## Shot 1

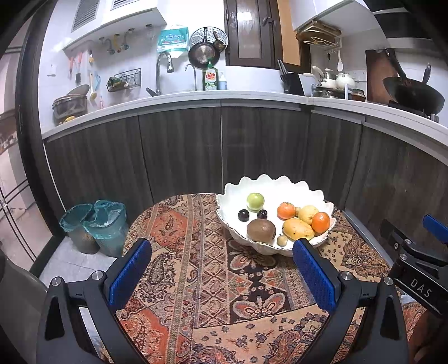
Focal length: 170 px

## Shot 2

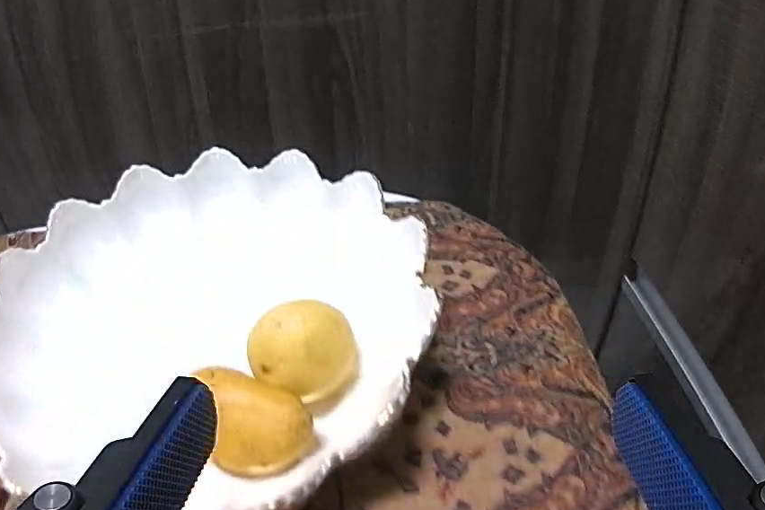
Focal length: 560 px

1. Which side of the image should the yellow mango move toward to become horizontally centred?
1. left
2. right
2. right
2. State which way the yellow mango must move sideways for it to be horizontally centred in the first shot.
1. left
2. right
1. left
